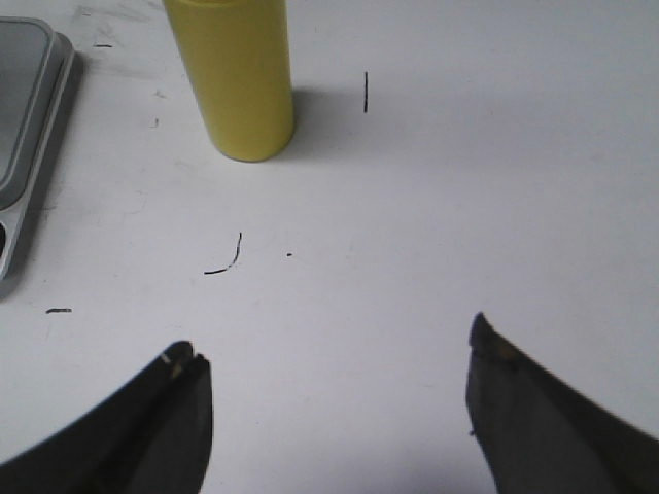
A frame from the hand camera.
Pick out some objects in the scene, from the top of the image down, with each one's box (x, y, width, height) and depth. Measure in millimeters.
yellow cylinder: [164, 0, 129, 162], 270 mm
gray metal tray: [0, 17, 76, 267], 349 mm

